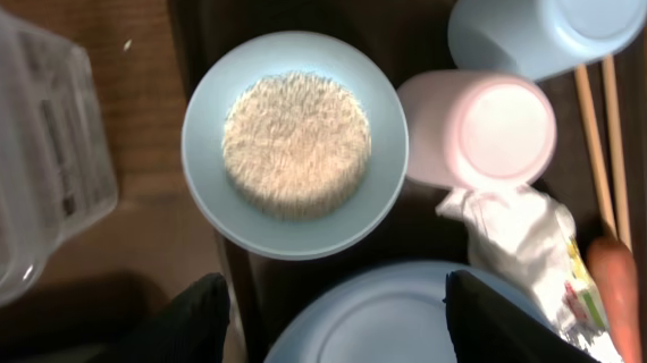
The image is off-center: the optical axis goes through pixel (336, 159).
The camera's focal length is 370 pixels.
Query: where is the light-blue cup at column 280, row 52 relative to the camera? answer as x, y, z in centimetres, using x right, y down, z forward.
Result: (-3.2, -6.1, 21.1)
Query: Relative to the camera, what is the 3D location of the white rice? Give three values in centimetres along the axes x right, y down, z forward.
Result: (-2.6, -1.9, 22.9)
